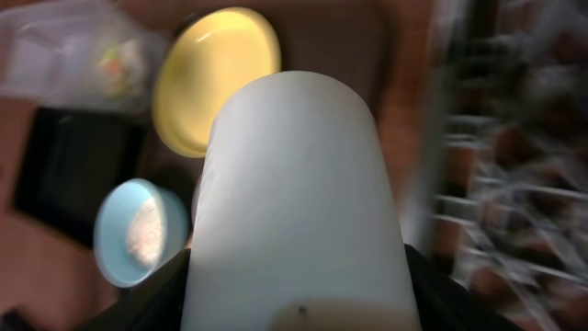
The distance between the lens and the spot at pixel <355, 198> is 3.2 inches.
Judging by eye, the spot at pixel <53, 306> is 18.6 inches from the camera.
Measured from the camera, the spot at pixel <231, 144> is 3.6 inches away.
In camera coordinates, the spot at pixel <382, 108> has a depth of 11.1 inches.
From the viewpoint of this photo, the spot at pixel <335, 313> is 2.5 inches away.
The distance between the lens and the spot at pixel <311, 55> is 12.8 inches.
Looking through the camera, the spot at pixel <159, 316> is about 2.9 inches away.
From the spot at pixel <53, 306> to the spot at pixel <159, 316> it is 22.0 inches.
